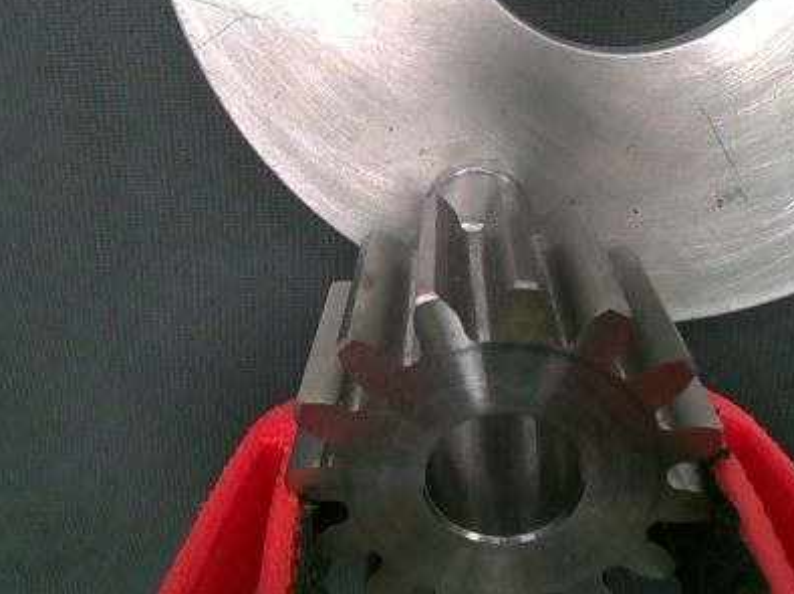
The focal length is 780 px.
width of the gear at pixel x=504, y=411 (cm): 5.1
measured depth of the disc at pixel x=768, y=150 (cm): 11.2
